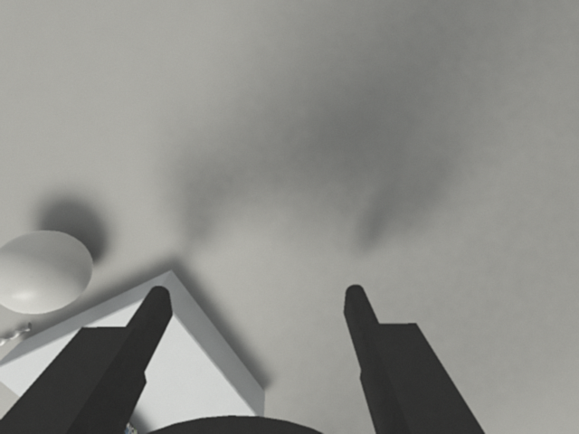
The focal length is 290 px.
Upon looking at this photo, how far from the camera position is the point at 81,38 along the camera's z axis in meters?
0.135

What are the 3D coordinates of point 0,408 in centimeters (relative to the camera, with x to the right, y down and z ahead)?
(-21.7, 14.4, 22.1)

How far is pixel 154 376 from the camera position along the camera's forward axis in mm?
181

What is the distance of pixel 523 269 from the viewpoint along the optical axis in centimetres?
19.0

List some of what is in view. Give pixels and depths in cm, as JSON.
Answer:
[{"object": "ball", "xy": [42, 271], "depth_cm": 13.8}, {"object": "box", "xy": [175, 370], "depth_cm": 18.0}]

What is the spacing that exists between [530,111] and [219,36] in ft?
0.532

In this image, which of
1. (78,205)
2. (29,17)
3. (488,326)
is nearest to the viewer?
(29,17)

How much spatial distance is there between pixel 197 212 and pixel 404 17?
0.468 ft

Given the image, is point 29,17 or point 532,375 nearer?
point 29,17

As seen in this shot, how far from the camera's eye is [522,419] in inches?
9.59

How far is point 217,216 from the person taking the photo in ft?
0.557

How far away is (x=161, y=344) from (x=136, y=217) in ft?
0.249

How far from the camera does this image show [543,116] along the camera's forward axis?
15.5 cm

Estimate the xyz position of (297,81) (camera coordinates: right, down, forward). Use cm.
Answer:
(0.4, -6.7, 14.5)

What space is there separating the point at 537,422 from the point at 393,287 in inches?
7.70

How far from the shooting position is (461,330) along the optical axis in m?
0.207

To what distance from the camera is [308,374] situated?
0.714ft

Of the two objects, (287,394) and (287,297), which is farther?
(287,394)
